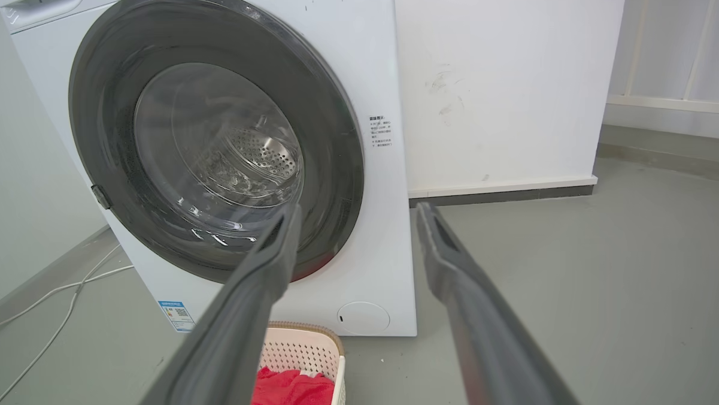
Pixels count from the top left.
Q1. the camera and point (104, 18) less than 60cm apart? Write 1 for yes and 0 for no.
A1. 1

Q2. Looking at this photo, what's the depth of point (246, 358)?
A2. 7cm

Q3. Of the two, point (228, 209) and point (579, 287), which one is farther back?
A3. point (579, 287)

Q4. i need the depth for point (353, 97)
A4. 42cm

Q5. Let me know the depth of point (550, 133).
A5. 101cm

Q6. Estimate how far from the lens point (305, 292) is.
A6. 63cm

